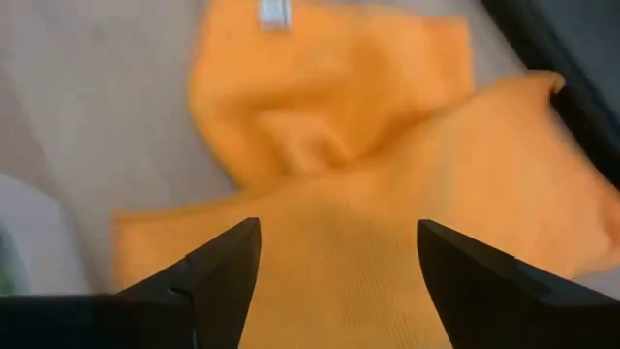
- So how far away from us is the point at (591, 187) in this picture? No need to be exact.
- 8 in
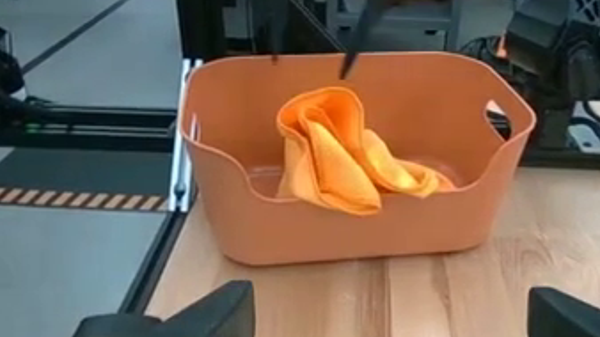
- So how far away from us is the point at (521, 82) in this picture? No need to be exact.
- 23 in
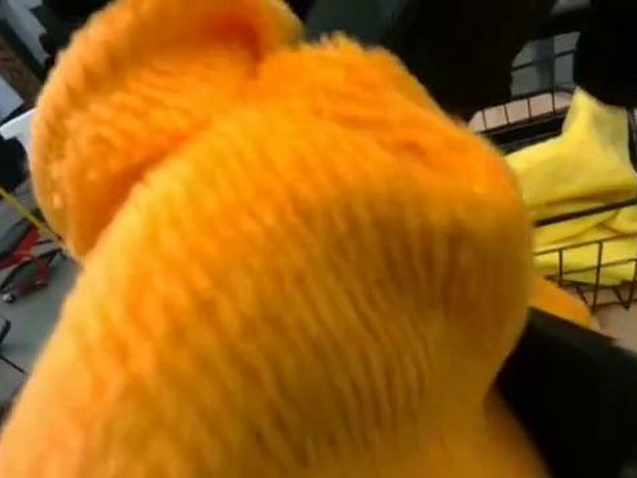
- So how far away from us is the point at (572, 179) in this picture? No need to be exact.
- 15 in
